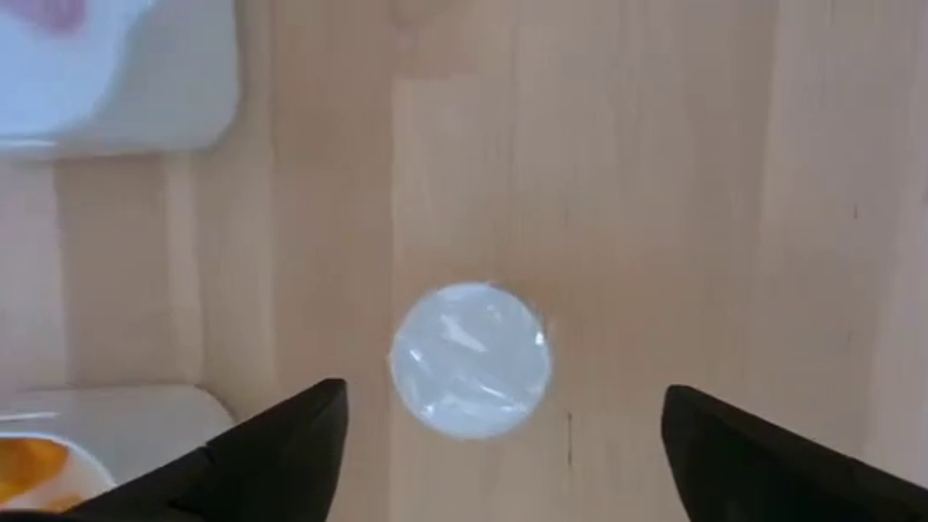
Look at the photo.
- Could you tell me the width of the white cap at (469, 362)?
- about 1.7 inches
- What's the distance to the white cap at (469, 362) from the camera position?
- about 6.1 inches
